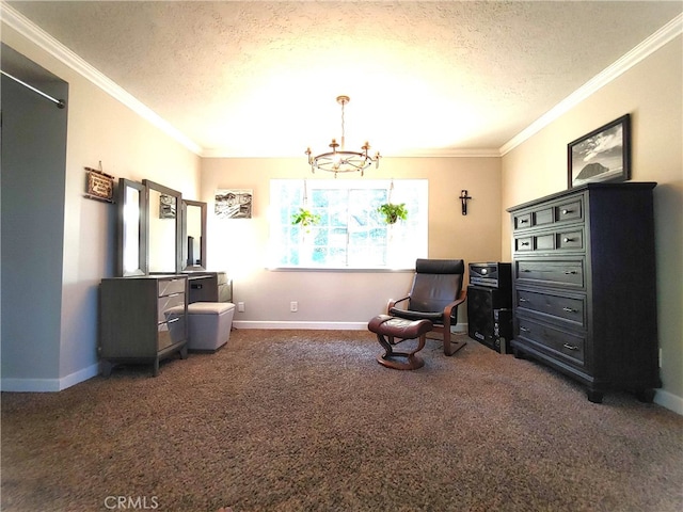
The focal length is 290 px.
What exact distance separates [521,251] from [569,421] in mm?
1482

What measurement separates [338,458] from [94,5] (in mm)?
2799

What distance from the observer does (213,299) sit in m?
3.49

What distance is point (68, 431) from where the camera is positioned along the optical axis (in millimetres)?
1589

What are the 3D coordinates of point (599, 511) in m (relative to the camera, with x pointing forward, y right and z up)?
(1.09, 0.96, -0.95)

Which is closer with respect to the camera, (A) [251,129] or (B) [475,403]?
(B) [475,403]

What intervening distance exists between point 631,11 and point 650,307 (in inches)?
71.2

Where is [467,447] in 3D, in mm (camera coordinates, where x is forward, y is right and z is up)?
(1461, 631, -956)

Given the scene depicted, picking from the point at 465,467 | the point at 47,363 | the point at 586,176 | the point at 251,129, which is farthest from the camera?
the point at 251,129

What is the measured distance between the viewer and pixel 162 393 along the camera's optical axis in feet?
6.79

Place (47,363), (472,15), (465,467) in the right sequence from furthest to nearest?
(47,363) → (472,15) → (465,467)

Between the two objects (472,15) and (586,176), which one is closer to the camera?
(472,15)

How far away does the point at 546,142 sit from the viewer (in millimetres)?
3059

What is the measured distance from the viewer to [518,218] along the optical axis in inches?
110

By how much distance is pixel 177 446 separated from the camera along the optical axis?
1.47 meters

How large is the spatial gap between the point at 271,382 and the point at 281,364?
0.39 metres

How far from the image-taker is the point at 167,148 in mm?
3299

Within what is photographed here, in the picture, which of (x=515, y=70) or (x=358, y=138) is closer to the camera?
(x=515, y=70)

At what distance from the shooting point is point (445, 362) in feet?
8.93

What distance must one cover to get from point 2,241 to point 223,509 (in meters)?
2.44

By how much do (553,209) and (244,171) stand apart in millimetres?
3576

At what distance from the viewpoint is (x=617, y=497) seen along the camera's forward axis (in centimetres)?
115

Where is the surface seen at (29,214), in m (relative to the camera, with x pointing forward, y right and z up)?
(2.08, -2.22, 0.29)
